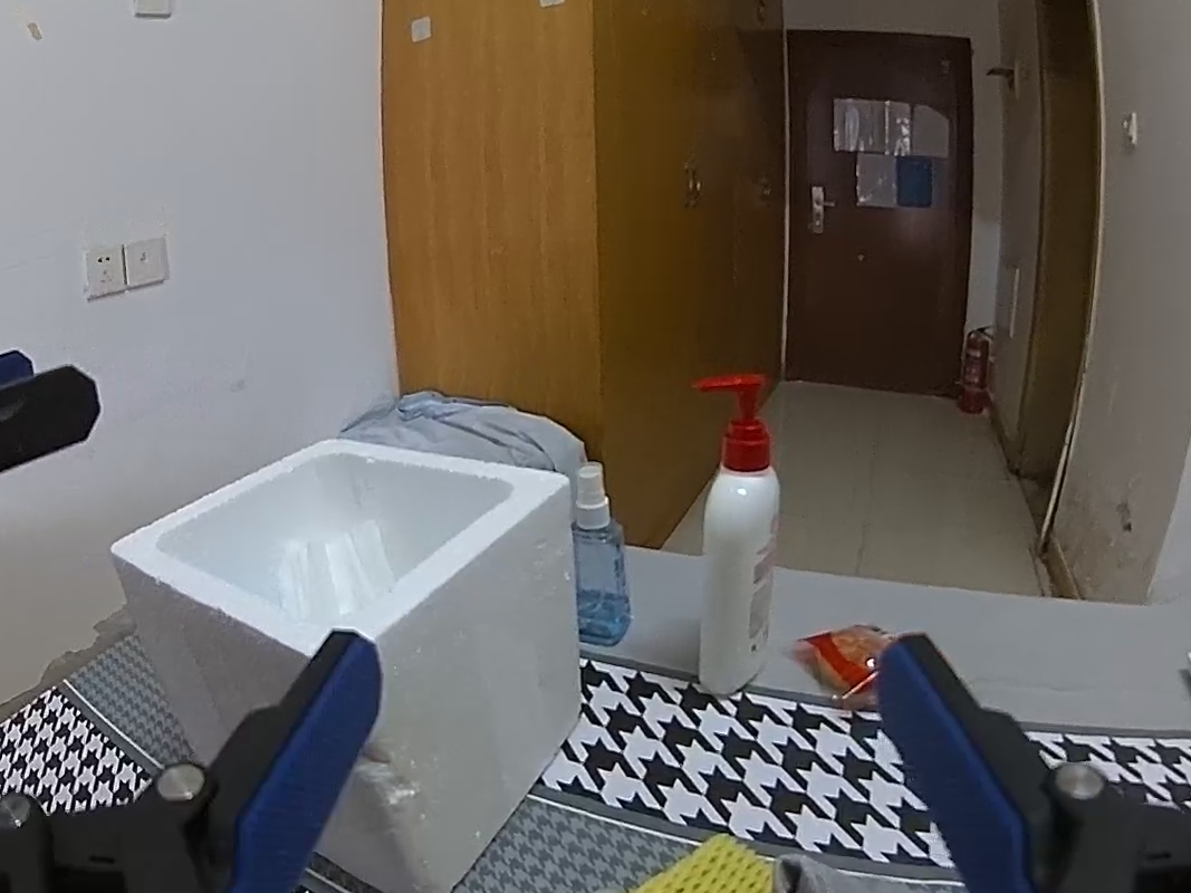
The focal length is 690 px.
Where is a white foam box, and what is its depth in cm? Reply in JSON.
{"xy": [459, 687], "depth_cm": 26.4}
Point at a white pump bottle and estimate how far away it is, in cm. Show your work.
Location: (739, 574)
Edge pixels: (702, 535), (777, 534)
Apparent size = √((777 - 702)² + (535 - 534)²) = 75 px
Real size ≈ 4.4 cm
Depth = focal length × real size / apparent size = 690 × 4.4 / 75 = 40.5 cm
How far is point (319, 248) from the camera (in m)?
1.397
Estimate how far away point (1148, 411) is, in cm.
119.6
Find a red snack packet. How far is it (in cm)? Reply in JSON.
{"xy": [845, 652], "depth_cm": 41.5}
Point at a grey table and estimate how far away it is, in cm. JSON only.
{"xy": [1018, 652], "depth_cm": 42.2}
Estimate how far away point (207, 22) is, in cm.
95.6
